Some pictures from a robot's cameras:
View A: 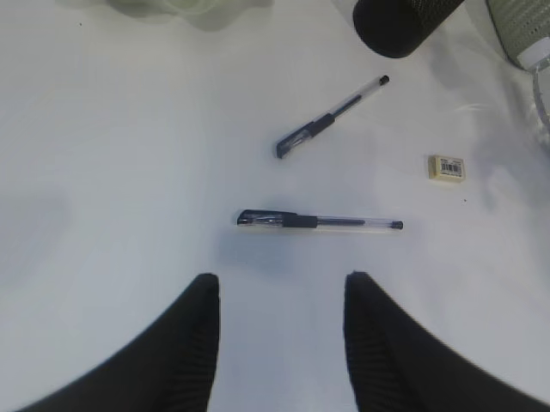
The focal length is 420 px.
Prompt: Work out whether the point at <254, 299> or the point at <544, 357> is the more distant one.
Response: The point at <544, 357>

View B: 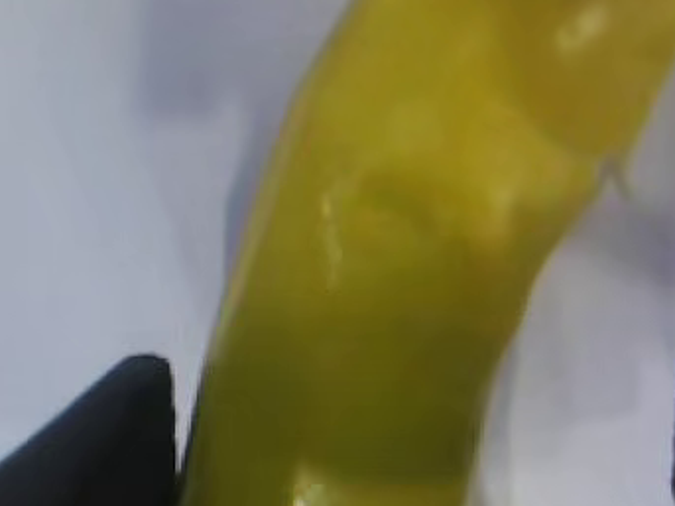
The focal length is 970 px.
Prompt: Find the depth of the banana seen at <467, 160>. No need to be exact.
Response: 4 inches

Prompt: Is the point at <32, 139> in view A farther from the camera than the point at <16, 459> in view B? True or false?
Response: True

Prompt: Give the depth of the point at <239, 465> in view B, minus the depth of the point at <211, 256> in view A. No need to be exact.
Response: -9 inches

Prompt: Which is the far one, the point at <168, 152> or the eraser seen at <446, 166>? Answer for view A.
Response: The eraser seen at <446, 166>

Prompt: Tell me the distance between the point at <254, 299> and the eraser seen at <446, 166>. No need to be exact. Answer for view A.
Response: 9 inches

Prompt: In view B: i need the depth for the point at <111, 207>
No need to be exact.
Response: 6 inches

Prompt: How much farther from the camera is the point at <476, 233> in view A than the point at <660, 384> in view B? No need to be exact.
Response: 11 inches

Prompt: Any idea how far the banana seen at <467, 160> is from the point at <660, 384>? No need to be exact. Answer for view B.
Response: 2 inches

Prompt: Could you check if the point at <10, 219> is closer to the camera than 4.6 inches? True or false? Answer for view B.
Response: False

